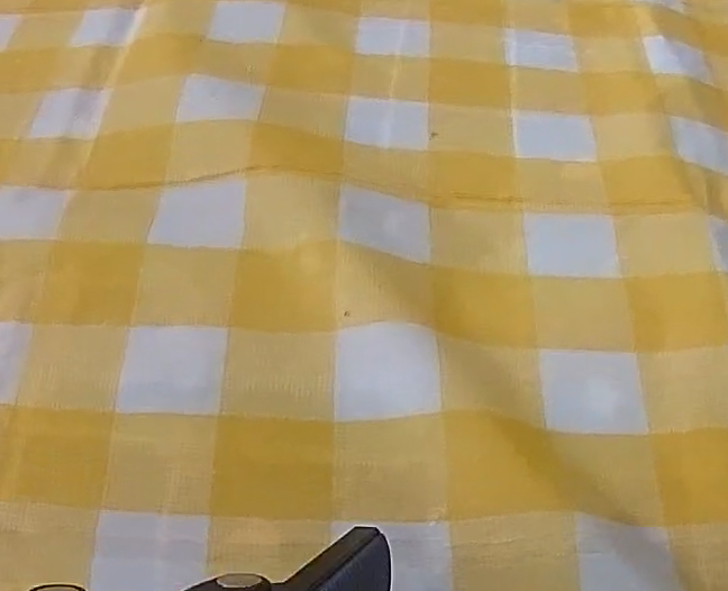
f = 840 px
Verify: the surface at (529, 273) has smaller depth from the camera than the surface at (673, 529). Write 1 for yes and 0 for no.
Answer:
0
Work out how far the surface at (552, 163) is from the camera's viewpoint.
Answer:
Roughly 11.4 inches from the viewpoint.
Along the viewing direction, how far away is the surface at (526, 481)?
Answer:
Maybe 8.3 inches.
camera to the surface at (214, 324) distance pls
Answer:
It's 9.5 inches away.
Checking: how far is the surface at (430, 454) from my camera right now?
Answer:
That's 8.5 inches.
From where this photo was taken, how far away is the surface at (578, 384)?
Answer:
It's about 9.2 inches away.
